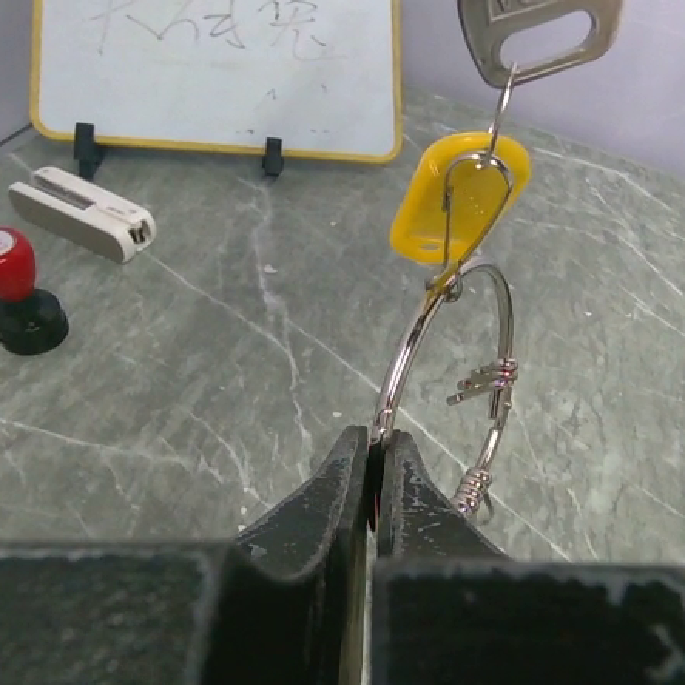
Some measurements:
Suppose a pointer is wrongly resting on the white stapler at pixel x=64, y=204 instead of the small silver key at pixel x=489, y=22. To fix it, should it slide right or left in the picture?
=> right
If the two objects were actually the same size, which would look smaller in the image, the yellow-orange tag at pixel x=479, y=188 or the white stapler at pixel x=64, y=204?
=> the white stapler
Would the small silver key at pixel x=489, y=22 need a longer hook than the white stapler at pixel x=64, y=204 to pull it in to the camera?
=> no
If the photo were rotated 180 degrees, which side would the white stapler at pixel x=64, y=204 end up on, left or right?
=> right
